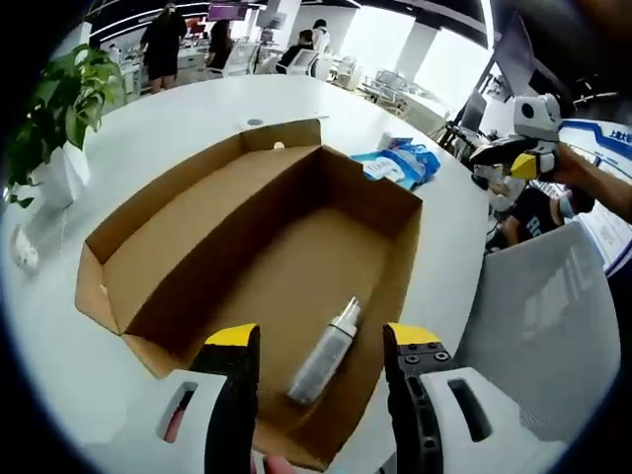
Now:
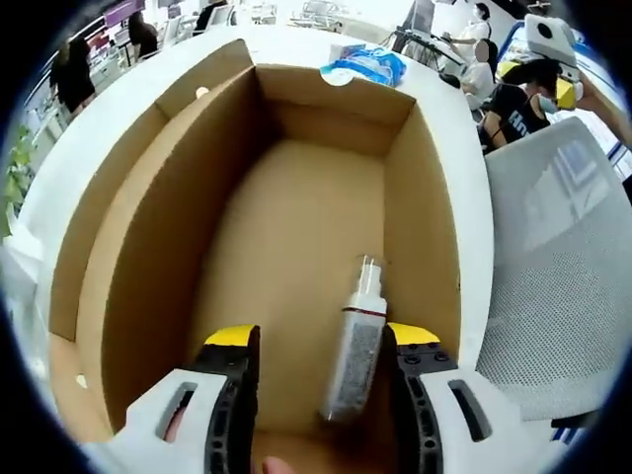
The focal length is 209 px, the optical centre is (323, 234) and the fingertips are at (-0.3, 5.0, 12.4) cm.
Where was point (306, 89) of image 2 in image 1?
[351, 176]
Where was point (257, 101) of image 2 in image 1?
[317, 171]
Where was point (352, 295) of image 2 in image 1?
[335, 317]
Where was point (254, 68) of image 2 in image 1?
[321, 147]
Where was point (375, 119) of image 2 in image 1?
[393, 209]
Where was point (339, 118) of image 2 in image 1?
[369, 201]
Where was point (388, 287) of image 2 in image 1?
[361, 321]
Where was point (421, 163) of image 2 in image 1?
[407, 250]
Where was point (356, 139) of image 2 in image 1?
[375, 220]
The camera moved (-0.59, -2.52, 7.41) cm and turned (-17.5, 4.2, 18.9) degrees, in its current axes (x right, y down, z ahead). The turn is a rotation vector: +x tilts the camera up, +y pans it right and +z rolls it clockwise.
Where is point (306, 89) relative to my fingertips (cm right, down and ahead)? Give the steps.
Same point in image 1: (351, 176)
Lens distortion: too large to triangulate
Estimated depth ≈ 15.4 cm
Right of the camera ≈ -1.6 cm
Down from the camera ≈ -13.1 cm
Offset = (right, down, depth) - fingertips = (-1.6, -13.1, 15.4) - (-0.3, 5.0, 12.4) = (-1.3, -18.1, 3.0) cm
Would closing now pinch that exact spot? no
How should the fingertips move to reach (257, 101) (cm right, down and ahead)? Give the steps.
Same point in image 1: (317, 171)
Lens distortion: too large to triangulate
Estimated depth ≈ 16.5 cm
Right of the camera ≈ -6.5 cm
Down from the camera ≈ -13.0 cm
Offset = (right, down, depth) - fingertips = (-6.5, -13.0, 16.5) - (-0.3, 5.0, 12.4) = (-6.2, -18.0, 4.1) cm
Would closing now pinch that exact spot? no
